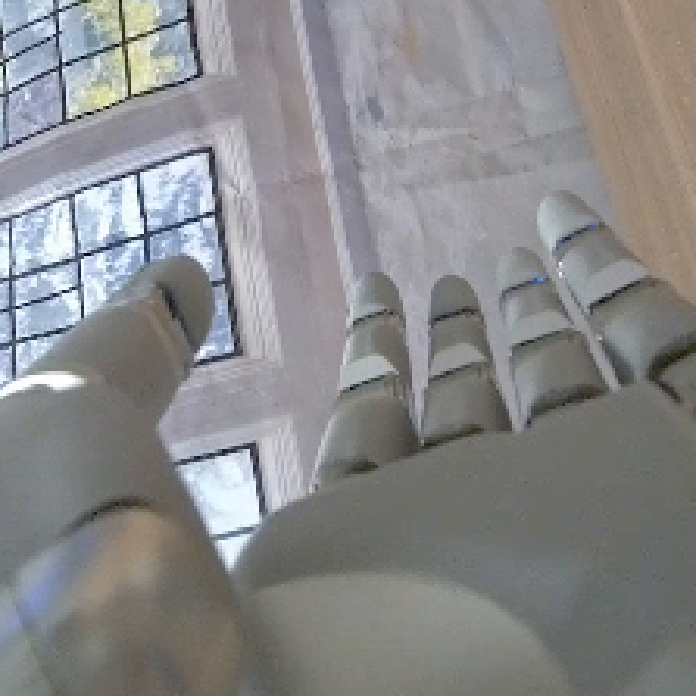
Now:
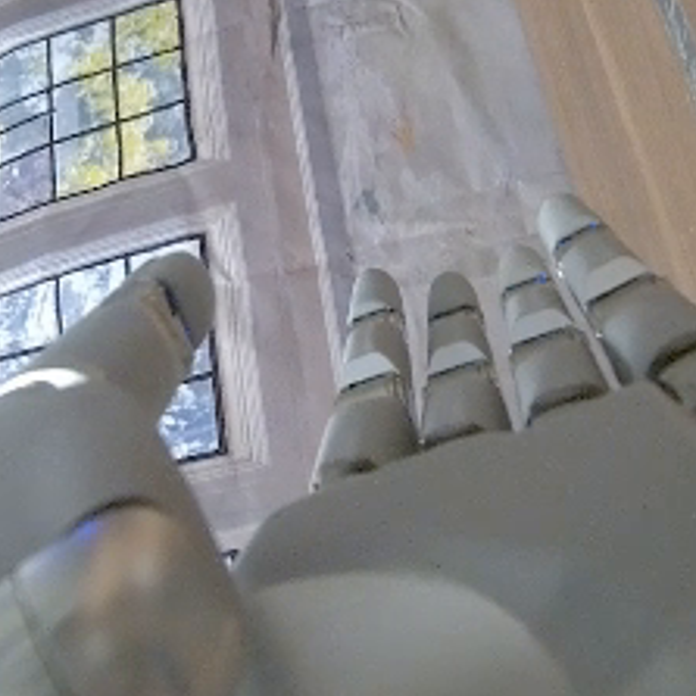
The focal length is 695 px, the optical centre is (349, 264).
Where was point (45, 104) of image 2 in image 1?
[51, 28]
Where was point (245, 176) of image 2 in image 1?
[250, 90]
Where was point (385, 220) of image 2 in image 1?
[389, 125]
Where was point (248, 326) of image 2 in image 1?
[258, 233]
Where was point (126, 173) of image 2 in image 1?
[134, 91]
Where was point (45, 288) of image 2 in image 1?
[60, 206]
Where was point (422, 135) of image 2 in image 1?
[425, 44]
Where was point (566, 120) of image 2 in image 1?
[566, 20]
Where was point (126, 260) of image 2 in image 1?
[138, 176]
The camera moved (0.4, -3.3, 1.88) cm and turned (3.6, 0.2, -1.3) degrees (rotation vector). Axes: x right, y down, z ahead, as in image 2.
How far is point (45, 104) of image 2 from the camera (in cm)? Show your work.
Match in image 1: (51, 28)
Lens distortion: small, but non-square pixels can throw off triangulation
Depth ≈ 65.7 cm
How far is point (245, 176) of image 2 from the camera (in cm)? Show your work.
Match in image 1: (250, 90)
Lens distortion: small, but non-square pixels can throw off triangulation
Depth ≈ 58.6 cm
